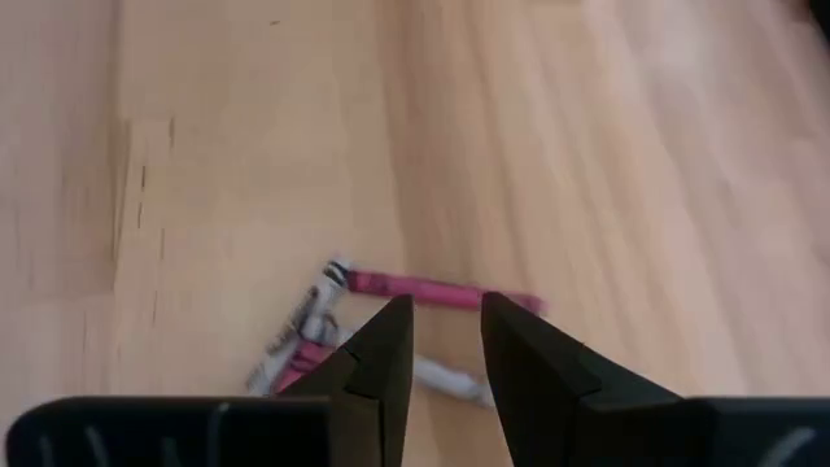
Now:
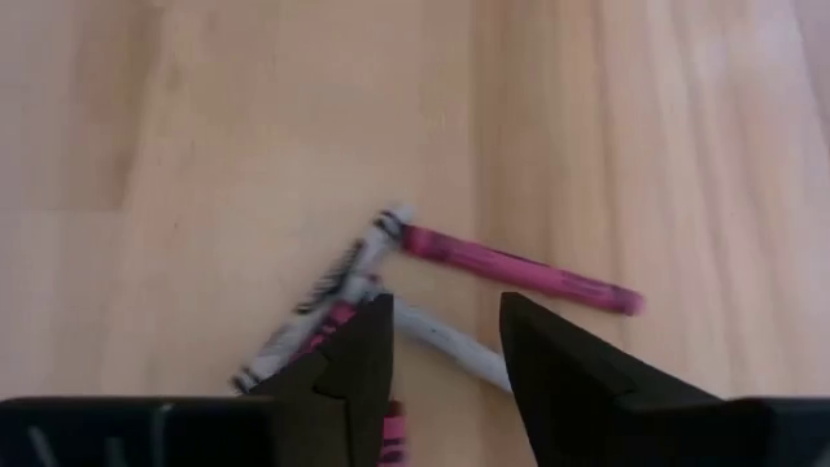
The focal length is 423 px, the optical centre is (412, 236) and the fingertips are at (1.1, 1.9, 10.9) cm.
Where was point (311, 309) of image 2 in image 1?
[281, 348]
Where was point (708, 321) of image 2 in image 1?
[602, 314]
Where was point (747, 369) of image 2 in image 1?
[639, 357]
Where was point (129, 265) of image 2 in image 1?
[122, 331]
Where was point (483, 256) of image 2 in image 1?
[415, 287]
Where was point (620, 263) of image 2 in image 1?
[527, 277]
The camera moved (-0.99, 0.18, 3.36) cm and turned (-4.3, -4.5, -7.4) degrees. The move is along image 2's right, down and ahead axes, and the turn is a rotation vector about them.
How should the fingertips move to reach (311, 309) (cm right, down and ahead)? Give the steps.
In image 1: (281, 348)
Lens distortion: small, but the point shifts too little to triangulate reliably
Depth: about 12.3 cm
Right of the camera = (x - centre x) * depth / focal length = (311 - 412) * 12.3 / 423 = -2.9 cm
Down from the camera = (y - centre y) * depth / focal length = (309 - 236) * 12.3 / 423 = 2.1 cm
Offset = (right, down, depth) - fingertips = (-2.9, 2.1, 12.3) - (1.1, 1.9, 10.9) = (-4.0, 0.2, 1.4) cm
Is that point where the fingertips would close? maybe
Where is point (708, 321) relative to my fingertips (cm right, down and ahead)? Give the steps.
In image 1: (602, 314)
Lens distortion: small
With the camera's turn undone = (602, 314) rotated by (4.3, 4.5, 7.4) degrees = (630, 310)
Disparity in x = 630 - 708 = -78 px
Pixels from centre = 630 - 412 = 218 px
Depth = (focal length * move right - pixels from centre * move ahead) / disparity = (423 * (-0.99) - 218 * 3.36) / (-78) = (-418.77 - 732.48) / (-78) = -1151.25 / (-78) = 14.8 cm
Right of the camera = (x - centre x) * depth / focal length = (708 - 412) * 14.8 / 423 = 10.4 cm
Down from the camera = (y - centre y) * depth / focal length = (321 - 236) * 14.8 / 423 = 3.0 cm
Offset = (right, down, depth) - fingertips = (10.4, 3.0, 14.8) - (1.1, 1.9, 10.9) = (9.3, 1.1, 3.9) cm
Is that point where the fingertips would close? no
